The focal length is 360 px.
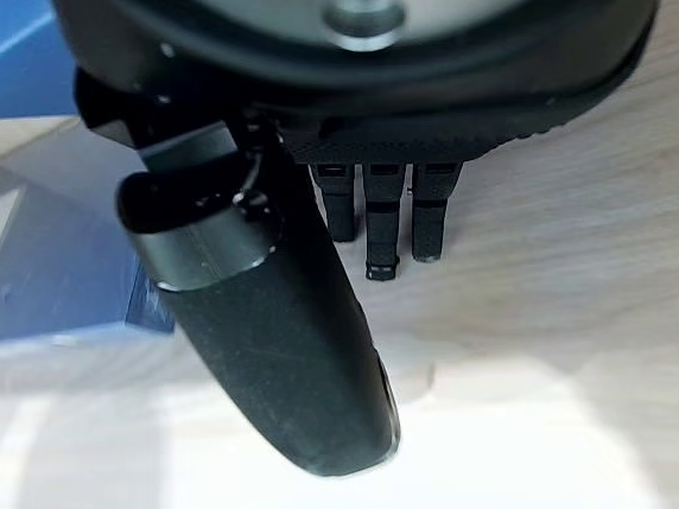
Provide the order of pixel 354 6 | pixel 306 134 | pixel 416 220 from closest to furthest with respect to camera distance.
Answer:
pixel 354 6
pixel 306 134
pixel 416 220

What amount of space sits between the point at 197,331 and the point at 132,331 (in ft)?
0.67

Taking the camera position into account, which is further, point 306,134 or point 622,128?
point 622,128

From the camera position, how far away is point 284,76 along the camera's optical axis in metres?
0.05

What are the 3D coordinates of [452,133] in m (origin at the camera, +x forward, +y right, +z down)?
(0.070, 0.023, -0.024)

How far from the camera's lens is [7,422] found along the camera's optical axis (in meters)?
0.29

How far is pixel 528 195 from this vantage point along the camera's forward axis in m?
0.18

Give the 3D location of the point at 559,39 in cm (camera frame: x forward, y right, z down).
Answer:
(5.3, 3.3, -3.2)

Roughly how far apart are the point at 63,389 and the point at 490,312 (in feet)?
1.02

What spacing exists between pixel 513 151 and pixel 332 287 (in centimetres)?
15.9

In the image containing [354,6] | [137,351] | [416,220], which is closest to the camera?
[354,6]

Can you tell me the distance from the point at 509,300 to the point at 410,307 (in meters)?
0.05

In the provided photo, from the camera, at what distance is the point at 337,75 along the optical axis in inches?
2.08

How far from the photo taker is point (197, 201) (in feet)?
0.20

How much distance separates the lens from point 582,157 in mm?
171

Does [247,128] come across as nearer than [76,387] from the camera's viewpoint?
Yes

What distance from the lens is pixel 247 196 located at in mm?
61

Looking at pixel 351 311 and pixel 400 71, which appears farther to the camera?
pixel 351 311

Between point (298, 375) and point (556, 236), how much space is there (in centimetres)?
14.3

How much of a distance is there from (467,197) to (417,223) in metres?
0.05

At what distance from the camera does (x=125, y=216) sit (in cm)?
6.4

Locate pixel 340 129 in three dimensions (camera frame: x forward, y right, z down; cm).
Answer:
(6.9, 0.0, -2.4)

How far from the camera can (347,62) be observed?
5.1 centimetres
